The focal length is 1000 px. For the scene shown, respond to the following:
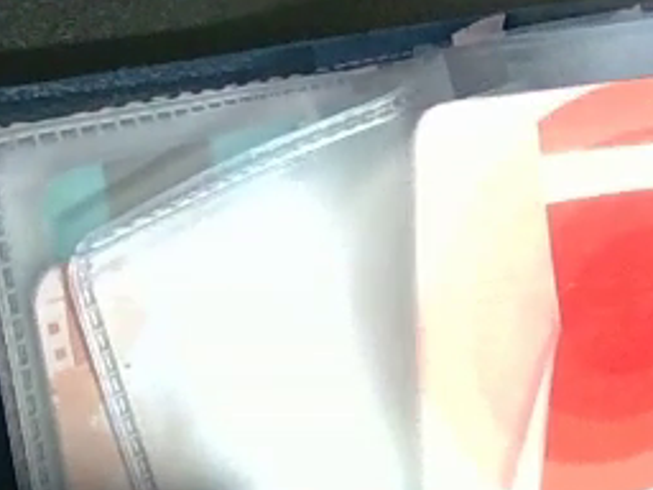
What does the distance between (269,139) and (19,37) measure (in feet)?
0.086

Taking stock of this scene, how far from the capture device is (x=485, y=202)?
111 mm

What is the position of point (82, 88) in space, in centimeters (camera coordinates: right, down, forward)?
(-2.2, -1.4, 9.1)

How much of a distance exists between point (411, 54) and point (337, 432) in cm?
4.5

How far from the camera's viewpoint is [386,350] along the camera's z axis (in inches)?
4.47

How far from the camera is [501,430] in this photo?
0.391ft

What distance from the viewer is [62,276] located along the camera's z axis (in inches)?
3.31

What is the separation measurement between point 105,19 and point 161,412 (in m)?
0.038

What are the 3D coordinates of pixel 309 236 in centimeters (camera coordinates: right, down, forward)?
(-0.2, -0.1, 10.5)

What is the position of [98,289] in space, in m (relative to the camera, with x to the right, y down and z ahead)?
(-0.020, 0.004, 0.086)

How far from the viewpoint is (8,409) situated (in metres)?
0.083

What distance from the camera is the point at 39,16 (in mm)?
92

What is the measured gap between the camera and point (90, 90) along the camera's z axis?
0.091 meters

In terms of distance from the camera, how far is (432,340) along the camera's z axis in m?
0.113

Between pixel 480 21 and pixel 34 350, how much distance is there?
82 mm

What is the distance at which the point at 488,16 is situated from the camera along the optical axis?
0.472 ft

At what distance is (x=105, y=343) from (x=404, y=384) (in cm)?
4.1
